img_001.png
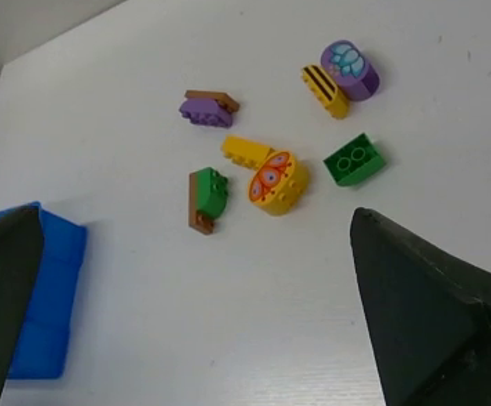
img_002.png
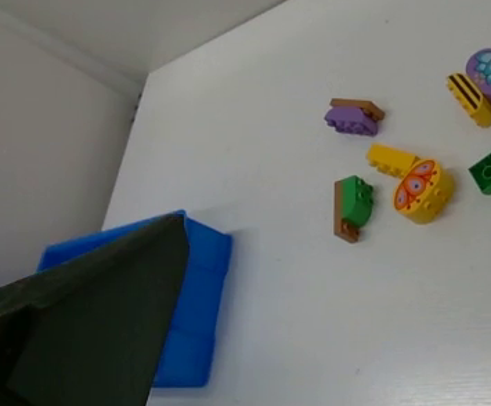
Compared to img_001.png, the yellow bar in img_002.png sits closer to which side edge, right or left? Right.
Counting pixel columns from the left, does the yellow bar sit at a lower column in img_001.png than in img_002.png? Yes.
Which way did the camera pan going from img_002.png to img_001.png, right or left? Right.
